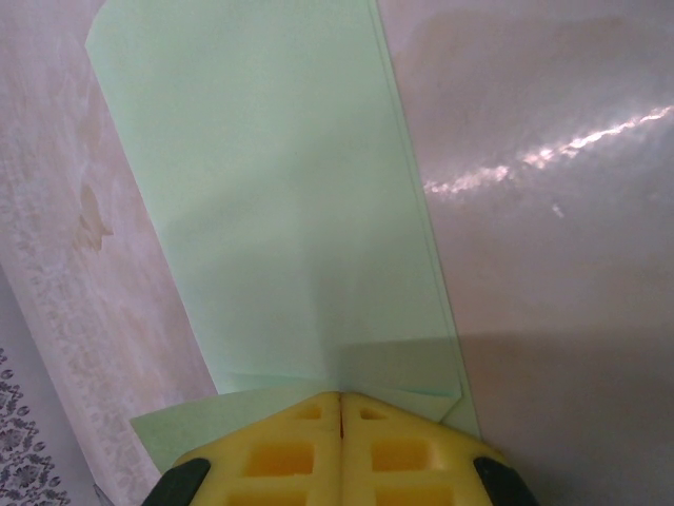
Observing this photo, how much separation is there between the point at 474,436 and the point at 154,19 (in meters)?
0.11

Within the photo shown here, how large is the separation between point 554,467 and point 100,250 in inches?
7.92

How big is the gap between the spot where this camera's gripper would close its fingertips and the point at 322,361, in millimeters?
13

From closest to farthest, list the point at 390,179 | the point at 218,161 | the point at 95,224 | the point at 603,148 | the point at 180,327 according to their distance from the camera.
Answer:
the point at 603,148 → the point at 390,179 → the point at 218,161 → the point at 180,327 → the point at 95,224

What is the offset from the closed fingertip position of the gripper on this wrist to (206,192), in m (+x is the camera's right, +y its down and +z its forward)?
(-0.034, -0.052, 0.014)

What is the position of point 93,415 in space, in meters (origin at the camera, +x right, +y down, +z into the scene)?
(-0.238, 0.154, 0.399)

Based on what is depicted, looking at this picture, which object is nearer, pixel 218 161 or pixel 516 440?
pixel 516 440

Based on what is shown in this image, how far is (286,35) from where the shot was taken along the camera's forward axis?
0.233 ft

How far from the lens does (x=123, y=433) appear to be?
0.31 meters

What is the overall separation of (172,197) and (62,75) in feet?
0.27

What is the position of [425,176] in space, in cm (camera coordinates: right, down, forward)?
(1.3, -1.2, 6.1)

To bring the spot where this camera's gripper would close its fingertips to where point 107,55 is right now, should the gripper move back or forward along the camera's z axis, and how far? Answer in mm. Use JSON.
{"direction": "forward", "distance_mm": 29}

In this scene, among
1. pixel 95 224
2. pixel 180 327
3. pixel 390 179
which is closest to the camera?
pixel 390 179

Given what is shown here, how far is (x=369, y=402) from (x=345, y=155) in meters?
0.05

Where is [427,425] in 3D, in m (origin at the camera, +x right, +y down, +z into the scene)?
(0.016, 0.030, 0.074)

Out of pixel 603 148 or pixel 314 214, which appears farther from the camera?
pixel 314 214

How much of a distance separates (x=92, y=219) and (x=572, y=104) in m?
0.20

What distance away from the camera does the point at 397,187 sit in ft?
0.21

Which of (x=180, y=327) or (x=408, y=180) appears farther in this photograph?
(x=180, y=327)

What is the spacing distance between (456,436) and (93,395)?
15.06 inches

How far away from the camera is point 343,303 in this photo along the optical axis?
0.271ft

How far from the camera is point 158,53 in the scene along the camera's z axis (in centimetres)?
10.2

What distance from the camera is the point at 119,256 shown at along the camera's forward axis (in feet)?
0.58

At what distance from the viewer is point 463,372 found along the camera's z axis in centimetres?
6.8

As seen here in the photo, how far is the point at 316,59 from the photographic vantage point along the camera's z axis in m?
0.07

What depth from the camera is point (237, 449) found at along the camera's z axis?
6.7cm

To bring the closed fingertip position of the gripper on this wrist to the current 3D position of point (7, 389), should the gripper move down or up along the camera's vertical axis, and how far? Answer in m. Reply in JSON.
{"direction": "down", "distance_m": 0.155}
